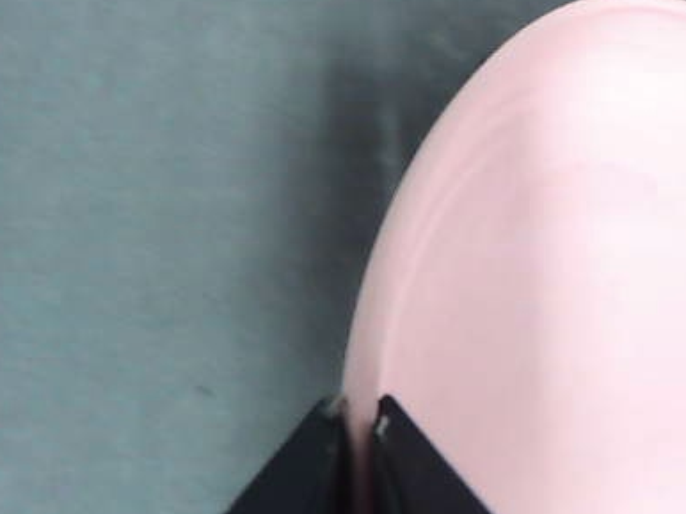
Query: Say how far the pink plate at 630,338 is from the spot at 502,418.
A. 43 millimetres
B. 29 millimetres
Result: A
Query: Say how far the spot at 576,472 is from the spot at 52,450.
A. 276 millimetres
B. 513 millimetres
Result: A
Query: Say how far the spot at 608,328 is from the spot at 43,226.
A. 88 millimetres
B. 165 millimetres
C. 307 millimetres
D. 48 millimetres
Result: C
Query: Say how far the spot at 551,169 is from the spot at 41,489.
A. 295 millimetres
B. 582 millimetres
Result: A
Query: Find the distance between the pink plate at 630,338 and the camera.
A. 186 millimetres
B. 266 millimetres
C. 130 millimetres
D. 91 millimetres
Result: A
Query: Which is closest to the camera between the spot at 608,328 and the spot at 43,226?
A. the spot at 43,226
B. the spot at 608,328
Result: B
Query: How much distance separates the camera from the spot at 41,489?
A. 207 millimetres
B. 115 millimetres
C. 372 millimetres
Result: C
Query: Under 200 millimetres from the camera, the spot at 52,450?
A. No
B. Yes
Result: A
